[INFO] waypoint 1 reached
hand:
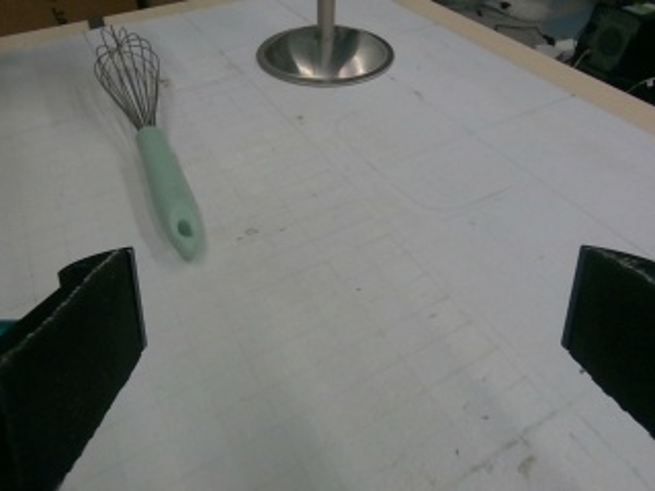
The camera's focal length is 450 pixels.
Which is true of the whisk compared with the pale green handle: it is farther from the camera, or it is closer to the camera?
farther
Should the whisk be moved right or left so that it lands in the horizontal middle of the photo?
right
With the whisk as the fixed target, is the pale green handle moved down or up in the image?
up
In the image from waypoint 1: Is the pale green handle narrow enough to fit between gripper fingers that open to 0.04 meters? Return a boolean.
true
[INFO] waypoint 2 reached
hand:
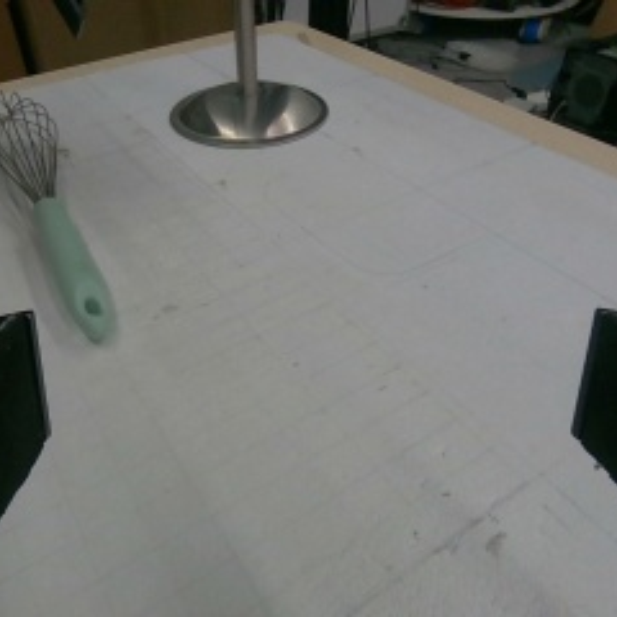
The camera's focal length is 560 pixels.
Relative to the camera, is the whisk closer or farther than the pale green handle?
farther
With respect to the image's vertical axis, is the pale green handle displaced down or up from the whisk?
down
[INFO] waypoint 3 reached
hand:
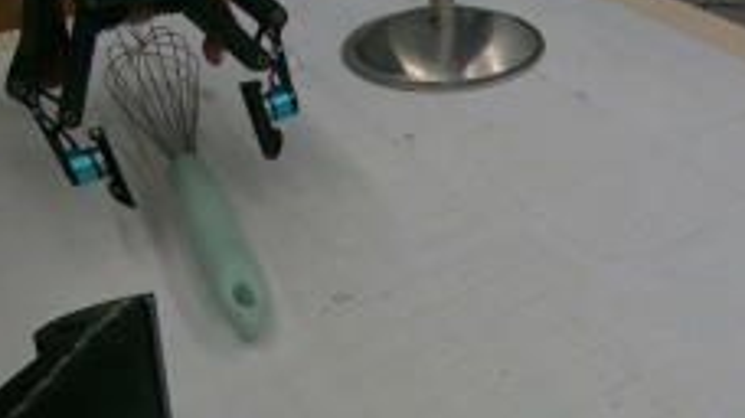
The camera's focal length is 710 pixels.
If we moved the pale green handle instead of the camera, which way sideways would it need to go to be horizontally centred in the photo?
right
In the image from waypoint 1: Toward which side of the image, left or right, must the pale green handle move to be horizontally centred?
right
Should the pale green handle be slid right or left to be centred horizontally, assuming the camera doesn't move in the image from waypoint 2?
right
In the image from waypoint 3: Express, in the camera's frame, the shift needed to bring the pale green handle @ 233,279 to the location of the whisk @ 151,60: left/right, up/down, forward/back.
0.120 meters left, then 0.165 meters up, then 0.218 meters forward
